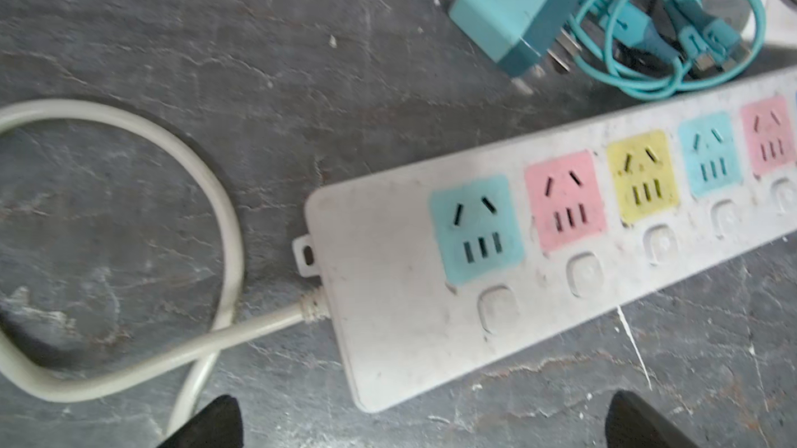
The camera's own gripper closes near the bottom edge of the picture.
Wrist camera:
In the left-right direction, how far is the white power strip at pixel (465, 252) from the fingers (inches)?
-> right by 0.7 in
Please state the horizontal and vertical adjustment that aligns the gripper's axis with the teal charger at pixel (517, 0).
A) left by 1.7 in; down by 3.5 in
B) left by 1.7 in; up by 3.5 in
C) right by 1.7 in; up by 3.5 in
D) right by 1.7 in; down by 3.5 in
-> C
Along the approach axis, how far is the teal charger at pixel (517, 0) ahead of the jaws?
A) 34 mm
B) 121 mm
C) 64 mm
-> B
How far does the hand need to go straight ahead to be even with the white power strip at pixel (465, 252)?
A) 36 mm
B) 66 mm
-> B
